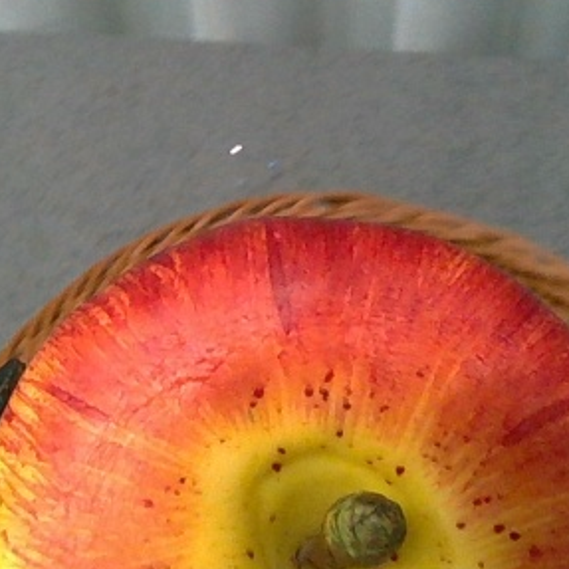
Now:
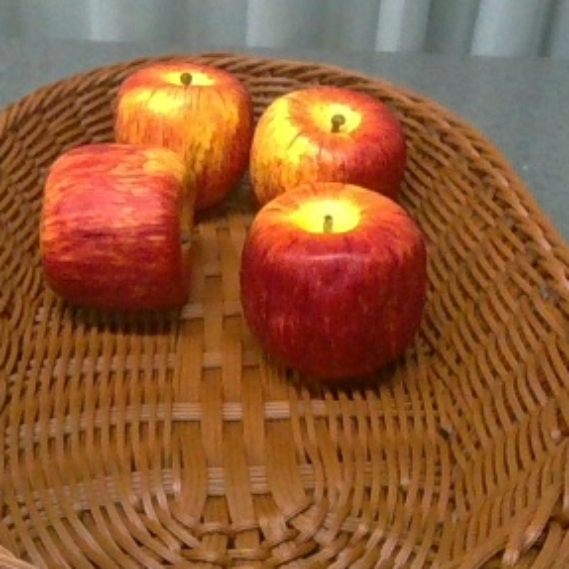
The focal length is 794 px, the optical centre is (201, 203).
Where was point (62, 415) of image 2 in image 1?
out of view
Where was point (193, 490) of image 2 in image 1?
out of view
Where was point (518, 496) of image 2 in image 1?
out of view
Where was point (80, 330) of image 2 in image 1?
out of view
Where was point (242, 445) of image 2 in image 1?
out of view
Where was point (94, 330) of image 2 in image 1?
out of view
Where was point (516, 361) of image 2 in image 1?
out of view
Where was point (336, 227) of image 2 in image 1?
out of view
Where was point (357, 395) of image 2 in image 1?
out of view
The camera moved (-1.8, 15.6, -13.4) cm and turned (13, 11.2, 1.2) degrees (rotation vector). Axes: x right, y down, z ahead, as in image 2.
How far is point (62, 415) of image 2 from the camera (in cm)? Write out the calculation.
In image 1: out of view, so can't triangulate
Estimated depth ≈ 28.1 cm
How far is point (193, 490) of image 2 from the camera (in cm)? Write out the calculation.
In image 1: out of view, so can't triangulate
Estimated depth ≈ 25.5 cm
